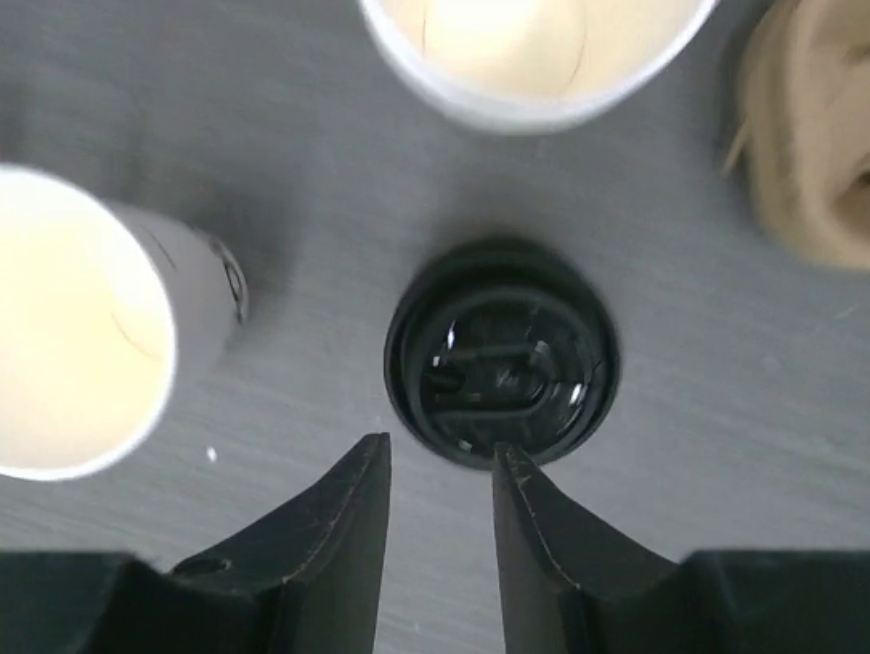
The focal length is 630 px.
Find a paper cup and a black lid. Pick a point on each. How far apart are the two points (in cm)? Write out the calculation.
Paper cup: at (39, 343), depth: about 21.3 cm
Black lid: at (503, 351), depth: about 22.9 cm
Offset in the image plane: about 15.9 cm
Depth offset = 22.9 - 21.3 = 1.6 cm
Distance = sqrt(offset in the image plane^2 + depth offset^2) = sqrt(15.9^2 + 1.6^2) = 16.0 cm
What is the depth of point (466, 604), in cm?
31.8
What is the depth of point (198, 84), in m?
0.264
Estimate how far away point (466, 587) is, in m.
0.316
